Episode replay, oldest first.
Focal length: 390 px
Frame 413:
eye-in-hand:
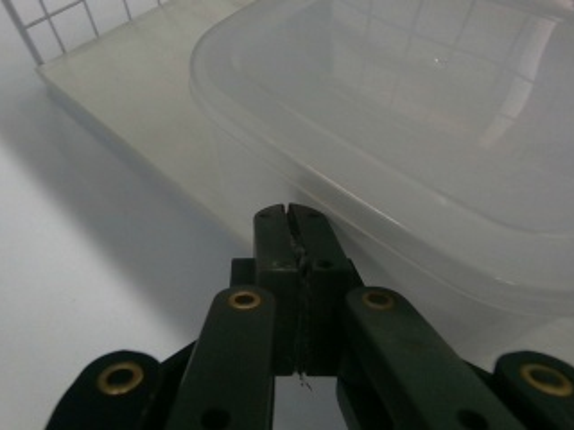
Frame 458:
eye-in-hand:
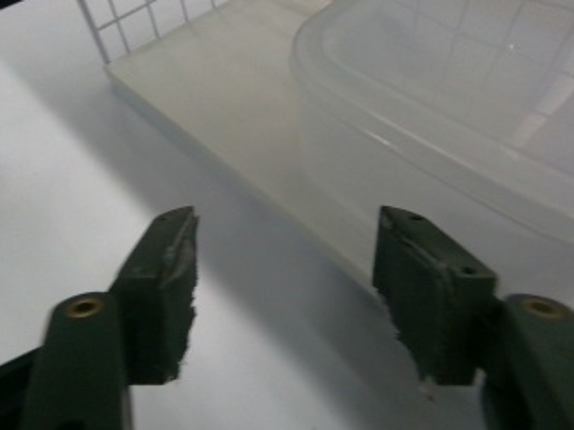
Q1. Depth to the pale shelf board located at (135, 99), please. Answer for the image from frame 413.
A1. ~20.2 cm.

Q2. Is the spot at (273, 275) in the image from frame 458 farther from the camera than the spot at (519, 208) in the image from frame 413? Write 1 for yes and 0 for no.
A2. 1

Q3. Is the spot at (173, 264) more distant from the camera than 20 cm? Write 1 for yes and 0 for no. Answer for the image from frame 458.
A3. 0

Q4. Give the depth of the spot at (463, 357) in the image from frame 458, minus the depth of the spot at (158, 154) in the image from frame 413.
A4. -10.3 cm.

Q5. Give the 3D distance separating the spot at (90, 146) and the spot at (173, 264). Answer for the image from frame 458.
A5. ~18.2 cm.

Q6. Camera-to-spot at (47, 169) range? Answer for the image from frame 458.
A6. ~21.2 cm.

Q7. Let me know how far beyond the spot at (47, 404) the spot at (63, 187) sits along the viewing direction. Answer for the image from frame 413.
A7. ~5.5 cm.

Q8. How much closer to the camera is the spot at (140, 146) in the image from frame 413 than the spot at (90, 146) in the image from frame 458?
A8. 4.0 cm.

